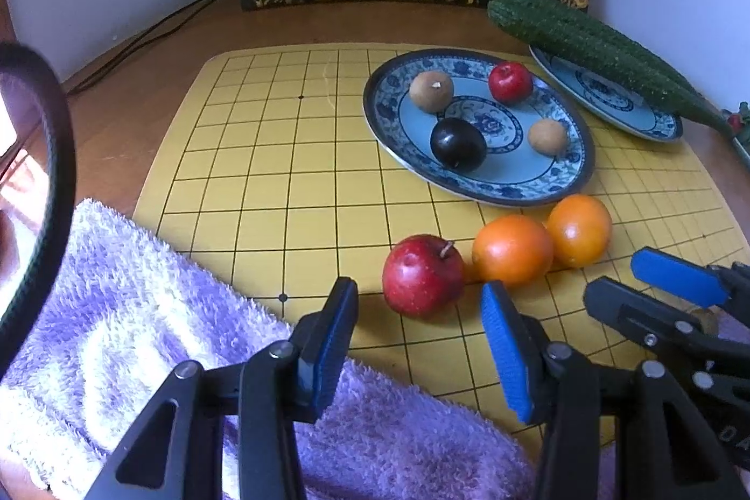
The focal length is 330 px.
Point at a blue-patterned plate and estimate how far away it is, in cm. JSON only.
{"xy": [512, 175], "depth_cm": 17.6}
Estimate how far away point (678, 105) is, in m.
0.232
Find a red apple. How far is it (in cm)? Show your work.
Position in the image: (423, 270)
Edges: (382, 275), (464, 275)
Span in the image = 464 - 382 = 82 px
Actual span ~ 2.9 cm
Distance from the camera = focal length * actual span / span in the image = 330 * 2.9 / 82 = 11.7 cm
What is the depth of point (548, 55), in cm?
28.4
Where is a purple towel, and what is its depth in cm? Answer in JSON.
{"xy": [393, 459], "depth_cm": 8.4}
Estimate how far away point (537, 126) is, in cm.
18.1
